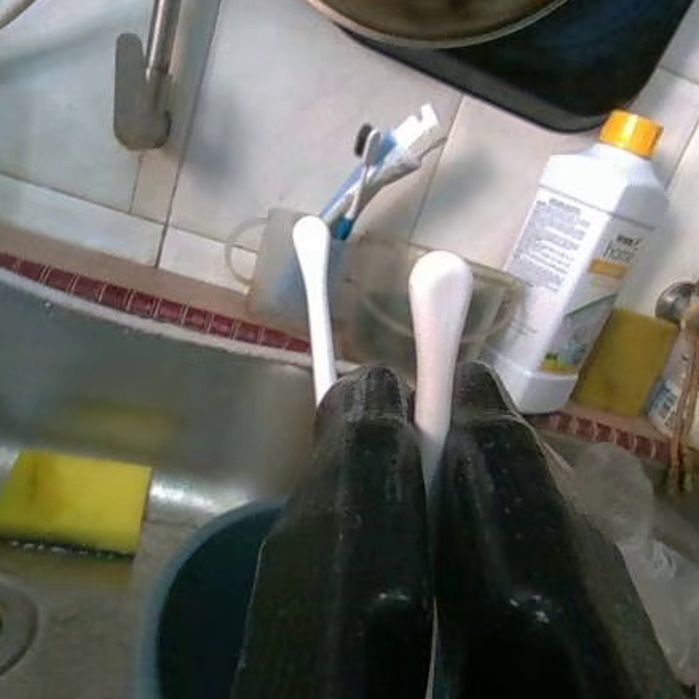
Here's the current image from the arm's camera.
From the camera's view, does putting your hand on the left side of the yellow sponge seen at column 72, row 501 and pushing move the yellow sponge seen at column 72, row 501 toward the white utensil seen at column 310, row 230?
yes
Looking from the camera, on which side of the yellow sponge seen at column 72, row 501 would you fail to find the white utensil seen at column 310, row 230, left or right?
left
If depth is the z coordinate along the optical axis, pointing away from the lens, is the depth of the yellow sponge seen at column 72, row 501 lower than that of the white utensil seen at column 310, row 230?
no
